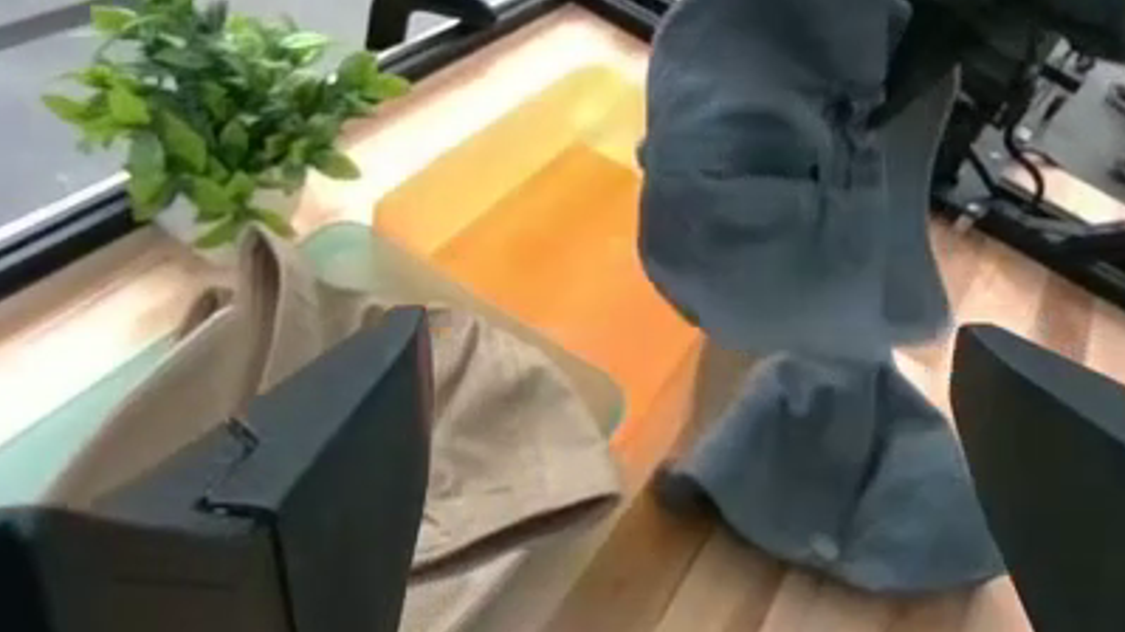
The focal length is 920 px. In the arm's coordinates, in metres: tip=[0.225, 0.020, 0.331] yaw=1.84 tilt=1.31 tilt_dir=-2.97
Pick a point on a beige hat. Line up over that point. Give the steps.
Beige hat: pixel (525, 483)
Where the gripper would land: below the picture
Offset right in the picture ≈ 0.019 m
Offset up in the picture ≈ 0.170 m
Picture right, in the arm's axes = (cos(yaw), sin(yaw)) = (cos(1.84), sin(1.84)) = (-0.266, 0.964)
Picture up, in the arm's axes = (-sin(yaw), cos(yaw)) = (-0.964, -0.266)
Move = offset right · picture right + offset up · picture up = 0.019 · (-0.266, 0.964) + 0.170 · (-0.964, -0.266) = (-0.169, -0.027) m
Goal = tip + move = (0.225, 0.020) + (-0.169, -0.027) = (0.056, -0.007) m
Length of the move = √((-0.169)² + (-0.027)²) = 0.171 m
Already lined up (within 0.02 m)? 0.171 ≥ 0.02, so no
